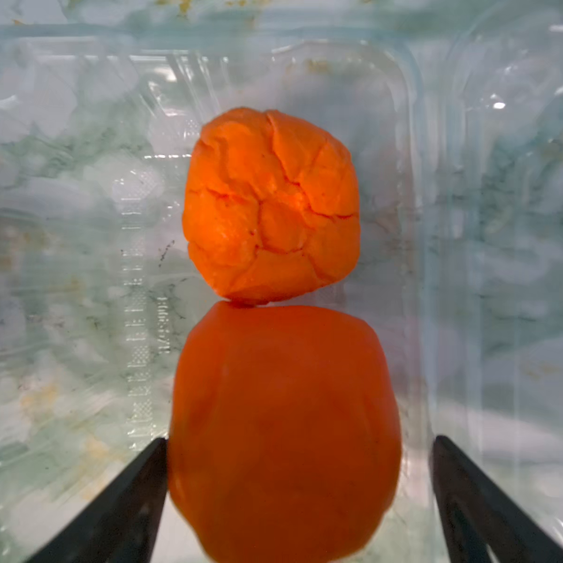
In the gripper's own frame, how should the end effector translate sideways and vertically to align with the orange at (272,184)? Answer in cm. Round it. 1 left, 7 up
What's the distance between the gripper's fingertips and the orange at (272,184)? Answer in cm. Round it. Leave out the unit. 8
